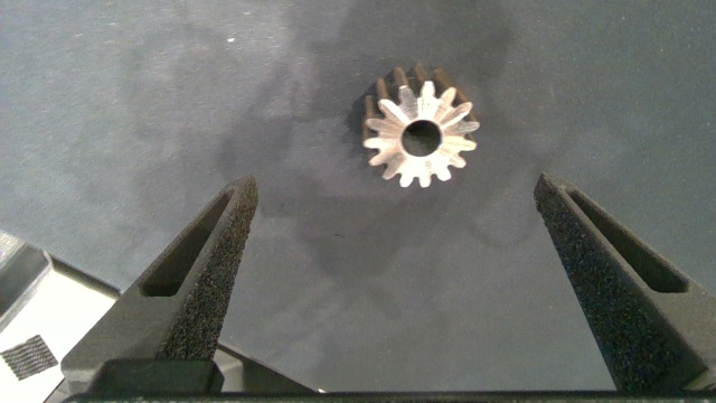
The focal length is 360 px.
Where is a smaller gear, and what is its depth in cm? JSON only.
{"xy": [423, 128], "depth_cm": 14.0}
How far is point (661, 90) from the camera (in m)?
0.15
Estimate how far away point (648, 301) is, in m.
0.07
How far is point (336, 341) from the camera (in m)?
0.25
